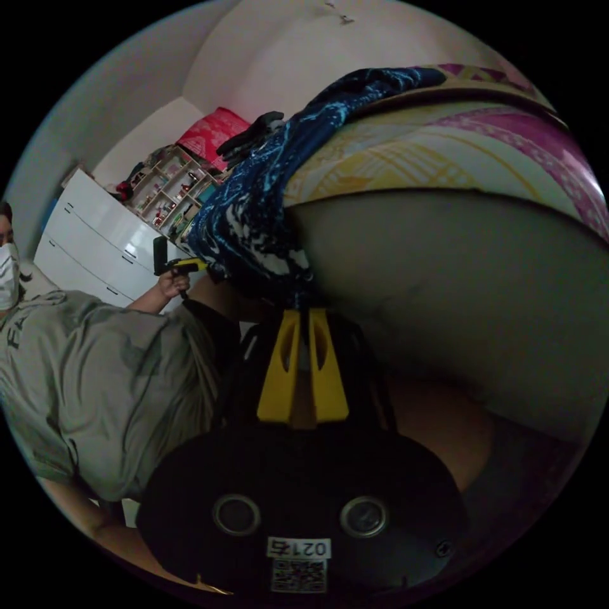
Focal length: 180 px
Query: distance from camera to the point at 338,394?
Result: Roughly 6.4 cm.
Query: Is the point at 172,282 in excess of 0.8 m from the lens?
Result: no
